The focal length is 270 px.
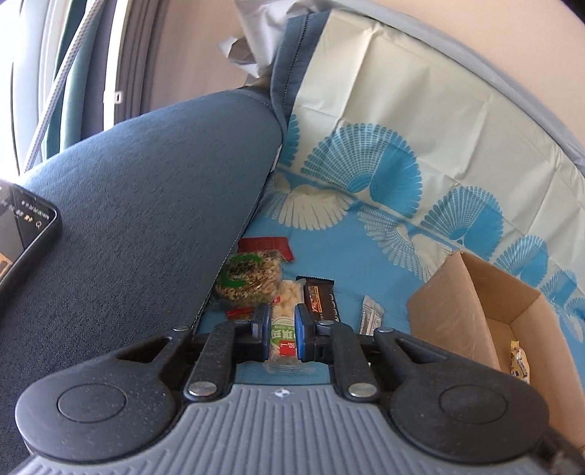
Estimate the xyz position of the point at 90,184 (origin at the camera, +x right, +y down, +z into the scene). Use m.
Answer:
(-0.127, -0.039, 0.142)

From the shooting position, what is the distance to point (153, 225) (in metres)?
0.16

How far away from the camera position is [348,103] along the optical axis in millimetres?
469

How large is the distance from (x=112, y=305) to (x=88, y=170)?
10.0 cm

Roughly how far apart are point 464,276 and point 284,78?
0.47 metres

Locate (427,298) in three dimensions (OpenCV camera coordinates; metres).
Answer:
(0.213, 0.081, 0.361)

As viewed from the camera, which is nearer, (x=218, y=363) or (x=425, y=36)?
(x=218, y=363)

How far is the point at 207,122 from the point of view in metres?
0.30

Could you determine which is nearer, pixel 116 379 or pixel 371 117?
pixel 116 379

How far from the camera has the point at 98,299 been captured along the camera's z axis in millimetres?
112

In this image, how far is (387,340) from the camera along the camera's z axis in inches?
3.38

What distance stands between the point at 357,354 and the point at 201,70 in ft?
2.70

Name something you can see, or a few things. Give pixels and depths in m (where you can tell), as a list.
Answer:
- red packet (267, 246)
- silver sachet (372, 315): 0.355 m
- dark chocolate bar (321, 300): 0.344 m
- phone (25, 234)
- pale green-labelled snack packet (285, 328): 0.280 m

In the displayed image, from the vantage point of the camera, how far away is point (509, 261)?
0.58 metres

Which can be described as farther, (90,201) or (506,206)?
(506,206)

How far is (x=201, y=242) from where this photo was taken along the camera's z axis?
20.9cm

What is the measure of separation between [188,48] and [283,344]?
0.81m

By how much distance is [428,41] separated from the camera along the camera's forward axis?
400 mm
